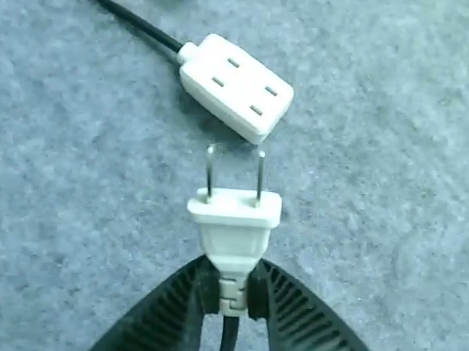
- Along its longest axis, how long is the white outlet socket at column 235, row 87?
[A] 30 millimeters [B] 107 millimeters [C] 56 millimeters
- C
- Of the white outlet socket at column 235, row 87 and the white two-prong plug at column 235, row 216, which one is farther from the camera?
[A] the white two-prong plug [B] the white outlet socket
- B
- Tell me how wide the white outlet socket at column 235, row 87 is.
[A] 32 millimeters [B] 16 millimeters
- A
